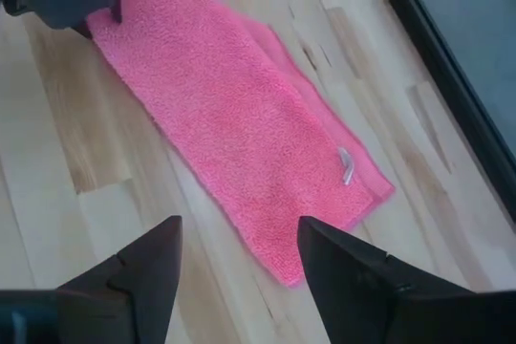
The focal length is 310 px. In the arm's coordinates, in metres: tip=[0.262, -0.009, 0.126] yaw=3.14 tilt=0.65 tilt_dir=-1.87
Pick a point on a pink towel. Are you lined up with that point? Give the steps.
Pink towel: pixel (247, 120)
Where the gripper would land, going straight down: (186, 243)
Error right in the picture ≈ 0.055 m
Error up in the picture ≈ 0.112 m
Picture right, in the arm's axes = (cos(yaw), sin(yaw)) = (cos(3.14), sin(3.14)) = (-1.000, 0.002)
Picture up, in the arm's axes = (-sin(yaw), cos(yaw)) = (-0.002, -1.000)
Move = error right · picture right + error up · picture up = 0.055 · (-1.000, 0.002) + 0.112 · (-0.002, -1.000) = (-0.055, -0.112) m
Goal = tip + move = (0.262, -0.009) + (-0.055, -0.112) = (0.207, -0.121) m
Length of the move = √((-0.055)² + (-0.112)²) = 0.125 m
Lined up (within 0.02 m)? 0.125 ≥ 0.02, so no
